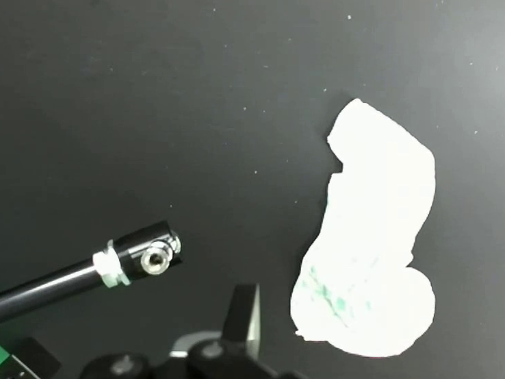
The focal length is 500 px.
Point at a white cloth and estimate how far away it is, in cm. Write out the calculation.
Position in the image: (371, 229)
Edge pixels: (351, 353), (403, 128)
Apparent size = √((403 - 351)² + (353 - 128)²) = 231 px
Actual size ≈ 22.7 cm
Distance from the camera = focal length · actual size / apparent size = 500 · 22.7 / 231 = 49.1 cm
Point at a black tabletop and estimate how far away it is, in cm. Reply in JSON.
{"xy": [87, 137], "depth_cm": 45.8}
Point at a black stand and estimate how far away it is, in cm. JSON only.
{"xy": [22, 297], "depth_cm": 31.6}
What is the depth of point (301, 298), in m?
0.49
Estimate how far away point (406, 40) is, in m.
0.41
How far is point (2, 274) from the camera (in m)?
0.51
